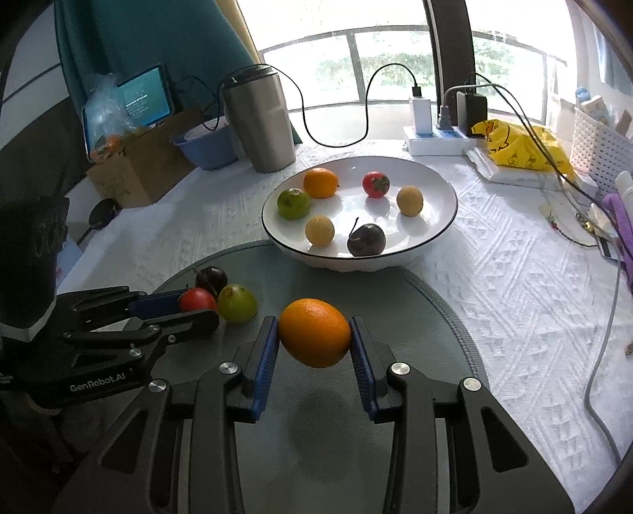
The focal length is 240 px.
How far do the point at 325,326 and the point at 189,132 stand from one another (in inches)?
19.45

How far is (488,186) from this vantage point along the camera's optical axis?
225 millimetres

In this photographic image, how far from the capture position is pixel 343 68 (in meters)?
1.40

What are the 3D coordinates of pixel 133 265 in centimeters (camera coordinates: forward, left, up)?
(26.9, 24.7, -1.0)

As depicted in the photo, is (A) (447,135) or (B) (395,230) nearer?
(B) (395,230)

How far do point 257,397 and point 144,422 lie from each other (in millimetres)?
40

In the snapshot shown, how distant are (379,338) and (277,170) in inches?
11.86

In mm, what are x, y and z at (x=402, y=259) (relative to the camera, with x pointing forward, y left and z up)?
(153, -59, -1)

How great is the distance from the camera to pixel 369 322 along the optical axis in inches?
5.99

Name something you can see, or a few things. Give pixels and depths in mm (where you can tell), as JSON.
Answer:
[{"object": "steel tumbler", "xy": [259, 123], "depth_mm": 300}, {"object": "mat", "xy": [415, 301], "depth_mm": 154}, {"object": "blue bowl", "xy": [206, 148], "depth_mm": 377}, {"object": "cardboard box", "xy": [139, 166], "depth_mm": 341}, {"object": "white bowl", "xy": [435, 233], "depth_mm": 154}, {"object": "white basket", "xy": [601, 146]}]

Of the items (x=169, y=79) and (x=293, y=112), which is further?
(x=293, y=112)

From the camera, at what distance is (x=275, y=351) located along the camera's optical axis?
0.338 feet

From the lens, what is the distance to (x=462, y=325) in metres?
0.13

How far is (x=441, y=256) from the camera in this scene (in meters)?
0.18

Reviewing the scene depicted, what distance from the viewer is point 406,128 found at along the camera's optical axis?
33.4cm

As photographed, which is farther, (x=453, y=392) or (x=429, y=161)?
(x=429, y=161)

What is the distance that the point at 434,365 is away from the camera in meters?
0.12

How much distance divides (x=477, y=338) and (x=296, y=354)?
114 millimetres
